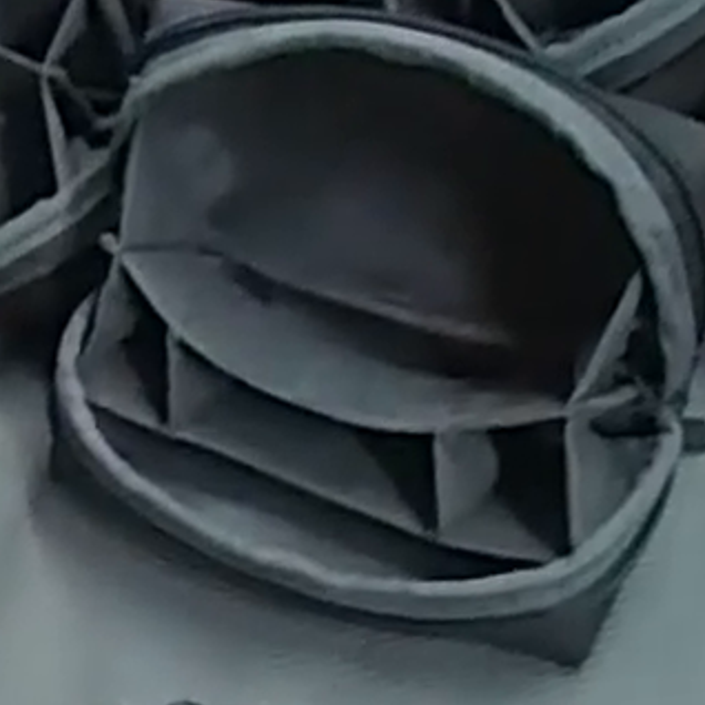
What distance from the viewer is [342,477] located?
1.386 ft

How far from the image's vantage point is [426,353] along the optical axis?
441 mm

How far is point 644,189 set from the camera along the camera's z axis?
370mm

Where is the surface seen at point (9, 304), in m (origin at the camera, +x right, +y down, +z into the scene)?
(-0.102, -0.014, 0.485)

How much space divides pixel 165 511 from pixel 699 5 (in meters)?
0.190

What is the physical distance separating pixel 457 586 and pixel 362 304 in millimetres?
99

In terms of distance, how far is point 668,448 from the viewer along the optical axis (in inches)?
16.08

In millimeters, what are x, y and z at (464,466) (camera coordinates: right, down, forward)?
(29, 30, 421)

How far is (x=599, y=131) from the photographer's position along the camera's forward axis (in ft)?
1.214

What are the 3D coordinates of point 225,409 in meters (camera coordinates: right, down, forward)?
(-0.034, 0.015, 0.435)

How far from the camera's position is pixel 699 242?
1.278 feet

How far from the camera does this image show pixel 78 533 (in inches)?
17.90

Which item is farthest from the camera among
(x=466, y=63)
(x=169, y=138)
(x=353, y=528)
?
(x=169, y=138)

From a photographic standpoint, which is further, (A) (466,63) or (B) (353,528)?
(B) (353,528)

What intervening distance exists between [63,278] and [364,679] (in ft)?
0.498

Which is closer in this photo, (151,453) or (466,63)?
(466,63)

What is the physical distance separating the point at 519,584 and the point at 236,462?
0.090 meters

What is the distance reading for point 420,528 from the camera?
0.415 m

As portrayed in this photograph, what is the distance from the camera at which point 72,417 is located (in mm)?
436

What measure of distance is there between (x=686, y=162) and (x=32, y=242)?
0.195 metres

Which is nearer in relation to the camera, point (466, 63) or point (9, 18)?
point (466, 63)

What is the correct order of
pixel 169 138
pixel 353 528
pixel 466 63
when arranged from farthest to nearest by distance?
pixel 169 138 > pixel 353 528 > pixel 466 63
